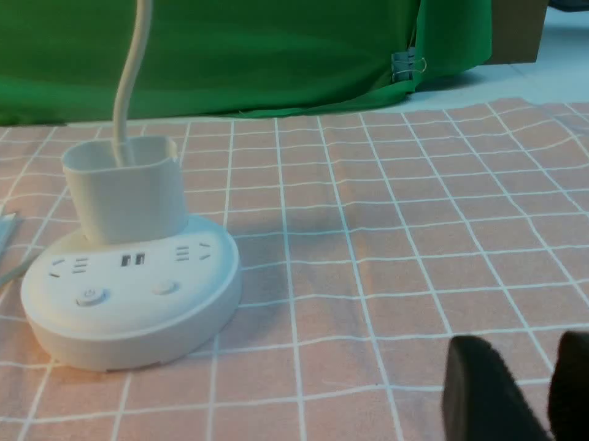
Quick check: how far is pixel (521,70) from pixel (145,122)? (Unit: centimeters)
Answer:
47.8
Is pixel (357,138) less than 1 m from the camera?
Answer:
yes
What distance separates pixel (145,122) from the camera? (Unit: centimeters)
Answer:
61.0
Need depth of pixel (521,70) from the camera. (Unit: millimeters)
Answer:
721
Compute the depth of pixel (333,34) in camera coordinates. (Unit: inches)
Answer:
23.8
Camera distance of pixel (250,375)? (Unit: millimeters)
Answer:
314
